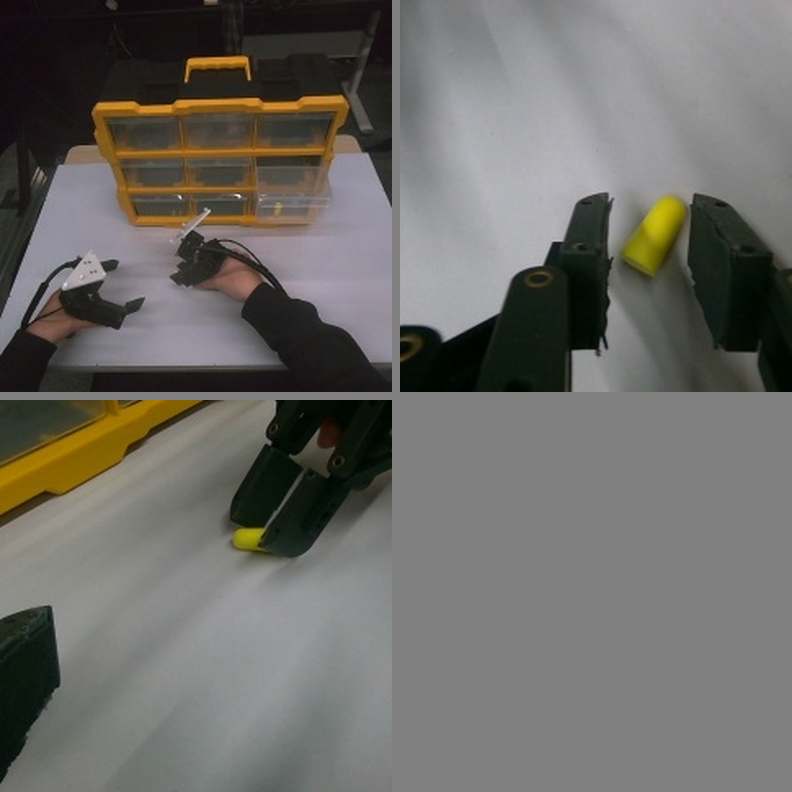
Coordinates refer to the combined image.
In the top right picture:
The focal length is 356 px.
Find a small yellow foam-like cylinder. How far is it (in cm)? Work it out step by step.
Location: (653, 235)
Edges: (635, 269), (676, 198)
Size in the image = √((676 − 635)² + (269 − 198)²) = 82 px
Real size ≈ 2.5 cm
Depth = focal length × real size ÷ size in the image = 356 × 2.5 ÷ 82 = 10.9 cm
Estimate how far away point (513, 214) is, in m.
0.126
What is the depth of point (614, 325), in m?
0.109
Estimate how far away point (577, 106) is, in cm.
13.7
